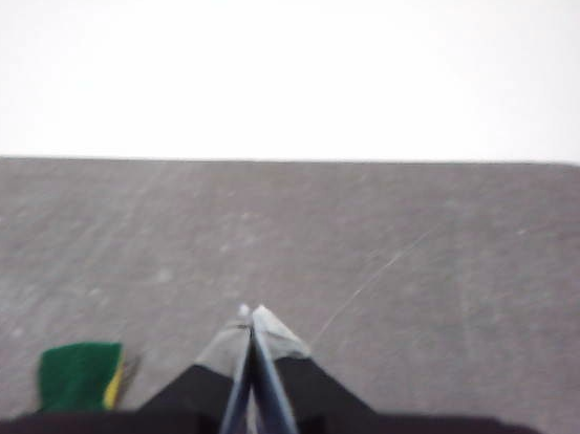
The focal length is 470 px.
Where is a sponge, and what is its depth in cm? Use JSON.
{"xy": [80, 373], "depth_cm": 37.7}
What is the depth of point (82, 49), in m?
0.755
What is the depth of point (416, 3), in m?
0.678
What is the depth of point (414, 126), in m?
0.767
